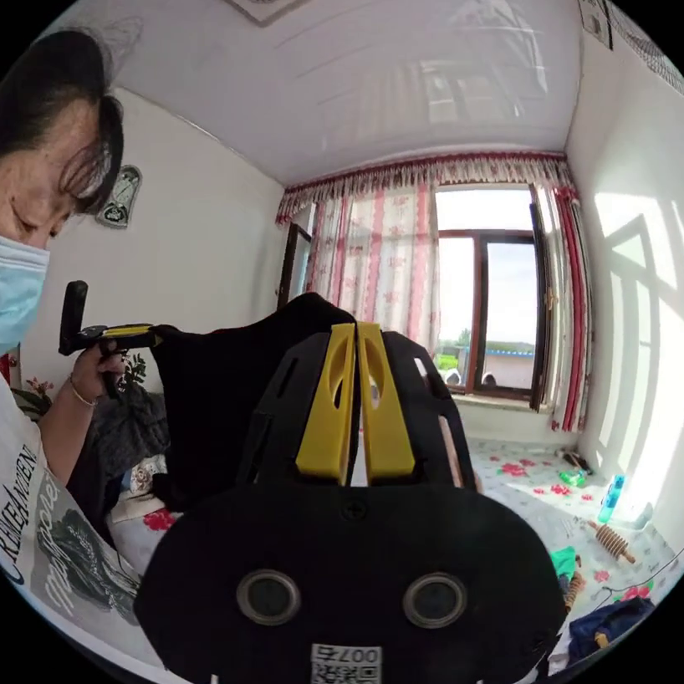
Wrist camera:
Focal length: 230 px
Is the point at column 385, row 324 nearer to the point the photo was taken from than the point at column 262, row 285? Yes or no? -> Yes
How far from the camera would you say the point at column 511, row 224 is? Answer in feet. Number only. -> 5.2
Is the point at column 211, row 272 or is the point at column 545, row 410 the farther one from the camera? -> point at column 211, row 272
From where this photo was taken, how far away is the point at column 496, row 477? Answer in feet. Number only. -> 3.6
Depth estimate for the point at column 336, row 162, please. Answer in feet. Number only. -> 6.7
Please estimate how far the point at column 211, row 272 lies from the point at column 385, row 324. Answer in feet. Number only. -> 5.6
